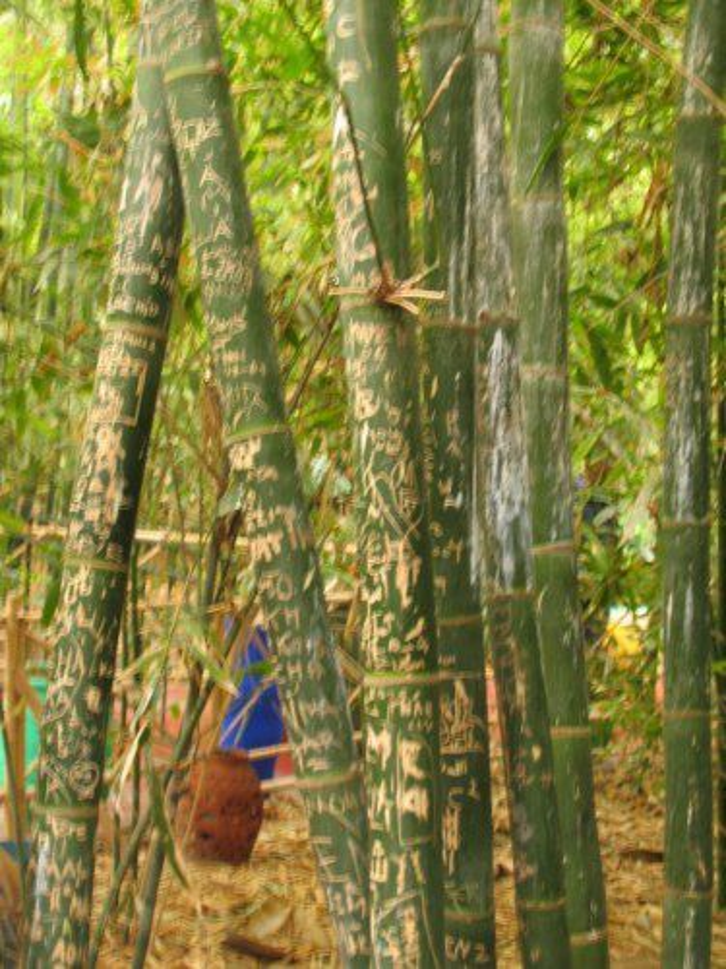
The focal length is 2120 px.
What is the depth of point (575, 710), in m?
3.643
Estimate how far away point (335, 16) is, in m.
3.062
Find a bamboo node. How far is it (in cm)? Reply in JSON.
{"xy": [401, 679], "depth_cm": 298.9}
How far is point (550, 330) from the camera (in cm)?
365.2
